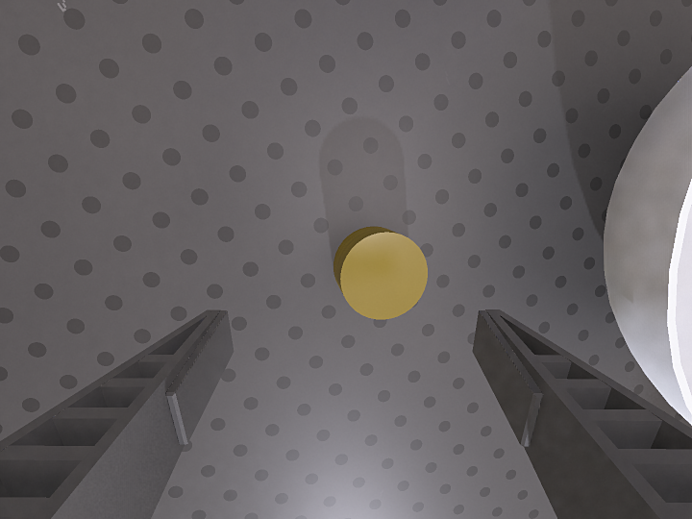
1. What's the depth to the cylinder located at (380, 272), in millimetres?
140 millimetres.
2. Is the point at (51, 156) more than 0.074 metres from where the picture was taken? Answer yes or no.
Yes.
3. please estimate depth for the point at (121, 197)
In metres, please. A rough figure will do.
0.14 metres.
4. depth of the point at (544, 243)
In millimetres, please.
174 millimetres.
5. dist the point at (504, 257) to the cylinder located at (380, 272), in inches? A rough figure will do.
3 inches.
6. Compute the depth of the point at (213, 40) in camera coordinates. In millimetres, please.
132 millimetres.
